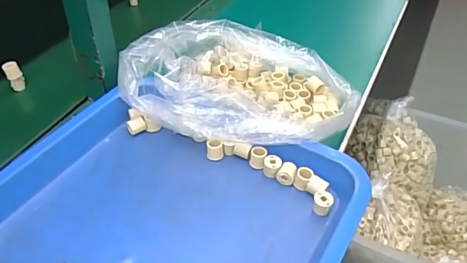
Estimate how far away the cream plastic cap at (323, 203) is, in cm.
44.7
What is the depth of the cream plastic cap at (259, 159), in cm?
49.1
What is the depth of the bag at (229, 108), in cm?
54.4
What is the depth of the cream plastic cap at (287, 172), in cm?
47.6
